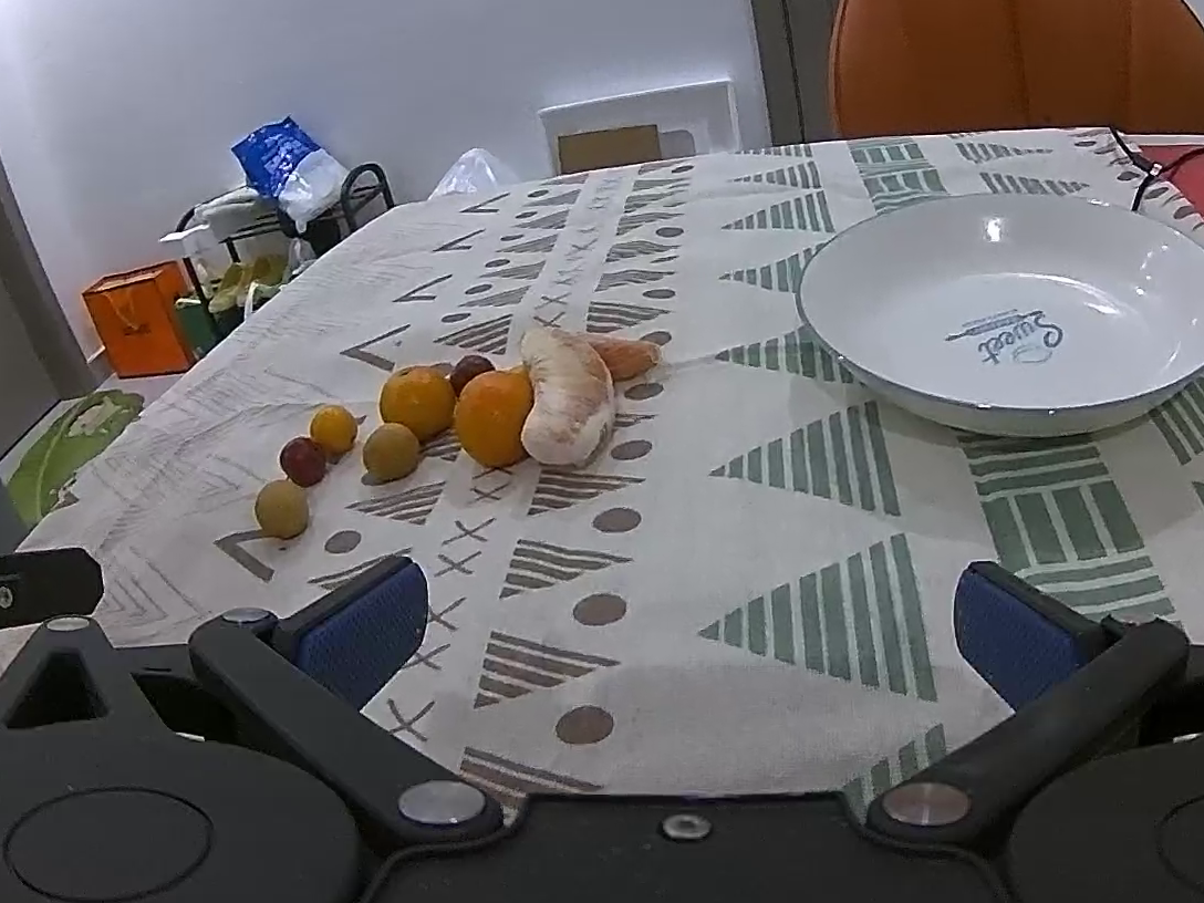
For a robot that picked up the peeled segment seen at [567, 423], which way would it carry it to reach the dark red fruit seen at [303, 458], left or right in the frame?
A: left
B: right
A

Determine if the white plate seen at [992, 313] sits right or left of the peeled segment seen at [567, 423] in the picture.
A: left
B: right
B

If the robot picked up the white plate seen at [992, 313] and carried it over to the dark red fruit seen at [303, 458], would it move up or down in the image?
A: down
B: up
A

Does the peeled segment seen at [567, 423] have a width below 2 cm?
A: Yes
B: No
B

